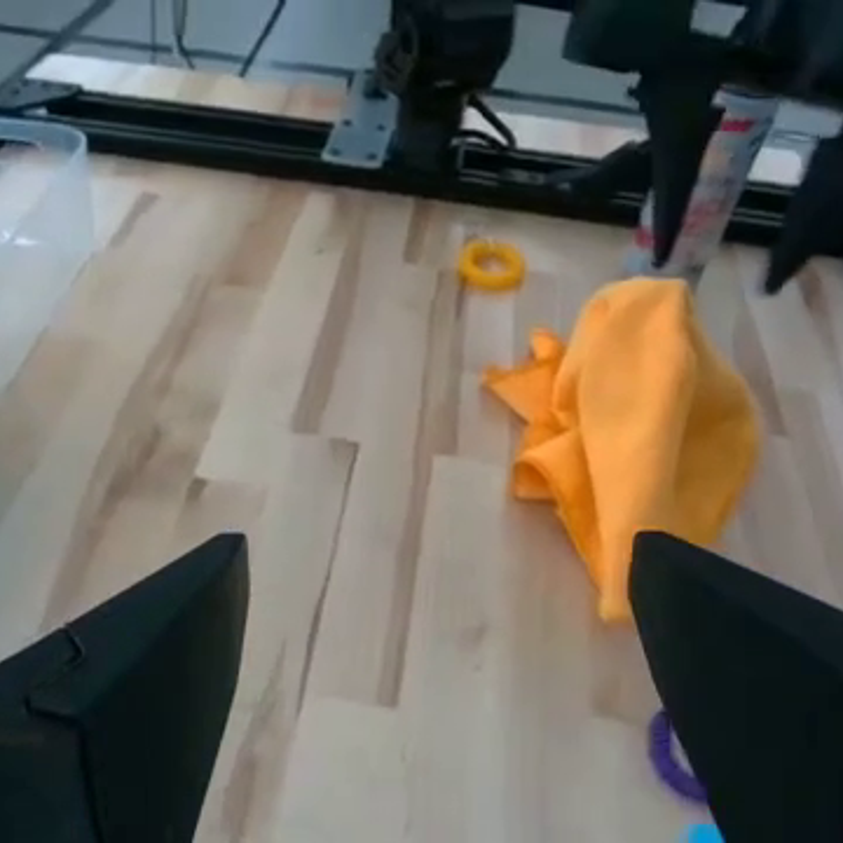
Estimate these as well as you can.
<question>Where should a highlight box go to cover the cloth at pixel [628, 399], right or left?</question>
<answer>right</answer>
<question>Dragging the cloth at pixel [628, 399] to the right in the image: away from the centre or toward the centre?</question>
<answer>away from the centre</answer>
